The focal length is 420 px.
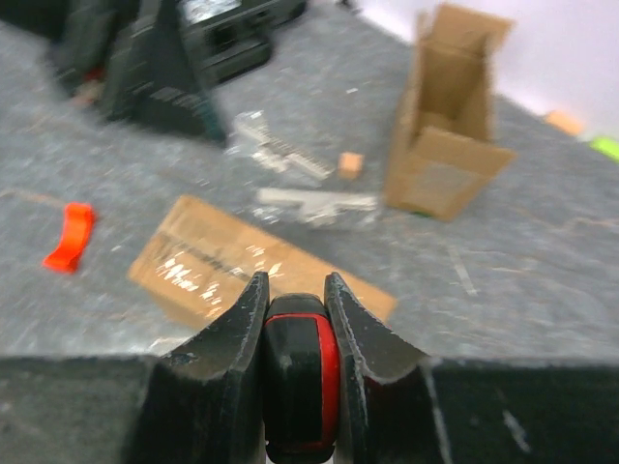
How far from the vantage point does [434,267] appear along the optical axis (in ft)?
1.724

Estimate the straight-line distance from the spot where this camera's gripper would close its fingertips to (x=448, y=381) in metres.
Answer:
0.112

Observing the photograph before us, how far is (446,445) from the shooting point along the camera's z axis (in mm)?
38

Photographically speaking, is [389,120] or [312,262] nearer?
[312,262]

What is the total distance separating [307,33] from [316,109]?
156 mm

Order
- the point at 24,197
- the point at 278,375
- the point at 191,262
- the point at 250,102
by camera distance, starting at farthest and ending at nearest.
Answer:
the point at 250,102 → the point at 24,197 → the point at 191,262 → the point at 278,375

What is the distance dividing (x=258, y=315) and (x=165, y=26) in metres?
0.171

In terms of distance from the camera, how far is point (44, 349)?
0.430 m

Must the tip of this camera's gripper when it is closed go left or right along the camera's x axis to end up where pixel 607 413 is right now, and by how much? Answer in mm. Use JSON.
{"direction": "right", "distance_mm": 26}

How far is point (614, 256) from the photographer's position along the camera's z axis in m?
0.565

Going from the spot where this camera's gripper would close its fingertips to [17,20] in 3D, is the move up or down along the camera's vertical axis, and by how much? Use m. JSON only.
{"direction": "up", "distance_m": 0.114}

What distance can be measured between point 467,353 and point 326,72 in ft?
1.460

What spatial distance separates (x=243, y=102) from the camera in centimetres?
59.6

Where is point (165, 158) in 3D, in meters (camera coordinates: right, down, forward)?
(-0.187, -0.097, 0.543)

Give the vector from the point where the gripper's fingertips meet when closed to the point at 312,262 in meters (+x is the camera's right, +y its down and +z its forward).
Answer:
(0.006, 0.007, 0.182)

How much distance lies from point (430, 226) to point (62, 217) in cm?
45.8

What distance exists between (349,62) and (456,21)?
19.9cm

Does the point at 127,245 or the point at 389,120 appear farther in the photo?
the point at 389,120

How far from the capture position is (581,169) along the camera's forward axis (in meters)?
0.622

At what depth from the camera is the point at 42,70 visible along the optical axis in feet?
1.899

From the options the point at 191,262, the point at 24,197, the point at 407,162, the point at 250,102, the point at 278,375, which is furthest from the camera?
the point at 250,102

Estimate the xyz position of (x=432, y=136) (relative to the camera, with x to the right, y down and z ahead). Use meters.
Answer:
(0.120, -0.093, 0.409)

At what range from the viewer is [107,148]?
53.9 cm

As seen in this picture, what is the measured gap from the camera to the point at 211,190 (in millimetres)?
531

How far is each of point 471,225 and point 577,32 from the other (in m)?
0.300

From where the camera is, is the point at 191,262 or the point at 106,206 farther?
the point at 106,206

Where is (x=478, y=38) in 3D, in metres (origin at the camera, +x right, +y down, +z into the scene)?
(0.202, -0.232, 0.501)
